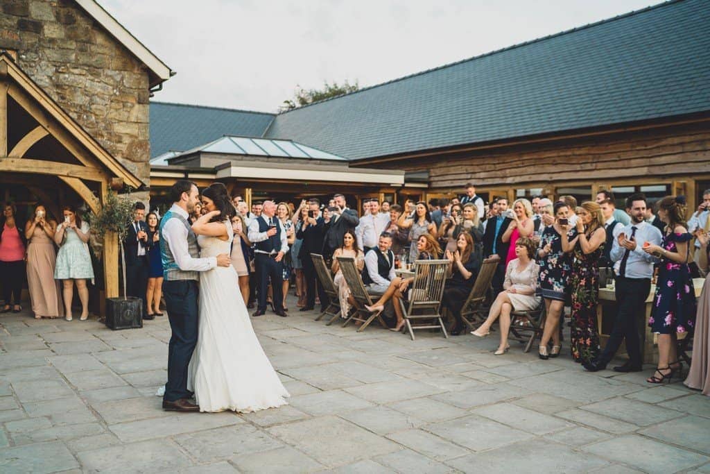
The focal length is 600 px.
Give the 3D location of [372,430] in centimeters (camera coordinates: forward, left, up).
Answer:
(427, -13, -137)

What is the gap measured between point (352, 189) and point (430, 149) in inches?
96.6

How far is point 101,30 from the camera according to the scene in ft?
35.3

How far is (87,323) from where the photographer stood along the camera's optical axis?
8.88 metres

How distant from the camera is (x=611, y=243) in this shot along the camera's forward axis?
716 centimetres

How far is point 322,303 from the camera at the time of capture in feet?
31.5

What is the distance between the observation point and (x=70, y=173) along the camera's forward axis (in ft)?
27.8

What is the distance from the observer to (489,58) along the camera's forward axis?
65.5 ft

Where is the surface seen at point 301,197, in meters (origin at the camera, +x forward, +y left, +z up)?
(18.80, 1.66, 1.24)

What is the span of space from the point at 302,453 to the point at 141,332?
5052 mm

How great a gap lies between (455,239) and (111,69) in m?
7.11

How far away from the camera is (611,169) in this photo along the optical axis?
42.0 ft

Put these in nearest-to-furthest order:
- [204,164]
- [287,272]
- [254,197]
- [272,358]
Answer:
[272,358] → [287,272] → [204,164] → [254,197]

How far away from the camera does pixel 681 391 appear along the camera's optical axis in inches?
211

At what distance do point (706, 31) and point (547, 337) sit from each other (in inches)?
416

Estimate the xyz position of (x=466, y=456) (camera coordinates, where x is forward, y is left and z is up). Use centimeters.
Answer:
(379, -71, -138)

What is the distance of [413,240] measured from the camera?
9.32 metres

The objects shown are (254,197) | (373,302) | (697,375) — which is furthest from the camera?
(254,197)

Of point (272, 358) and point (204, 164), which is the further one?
point (204, 164)

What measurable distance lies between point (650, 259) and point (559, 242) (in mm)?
934

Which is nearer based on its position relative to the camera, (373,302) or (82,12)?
(373,302)

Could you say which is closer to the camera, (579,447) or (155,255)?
(579,447)

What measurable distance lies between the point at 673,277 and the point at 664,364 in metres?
0.82
